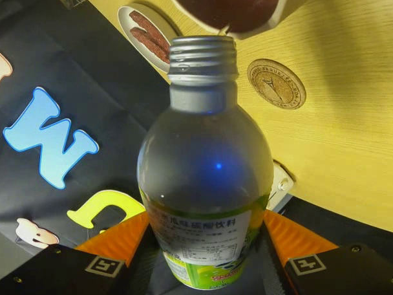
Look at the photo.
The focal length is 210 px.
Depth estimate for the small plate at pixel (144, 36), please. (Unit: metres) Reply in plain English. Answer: That's 0.371 metres.
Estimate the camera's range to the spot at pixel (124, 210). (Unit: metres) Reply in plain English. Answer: Roughly 0.775 metres.
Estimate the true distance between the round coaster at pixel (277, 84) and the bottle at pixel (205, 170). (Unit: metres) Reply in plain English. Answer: That's roughly 0.259 metres.
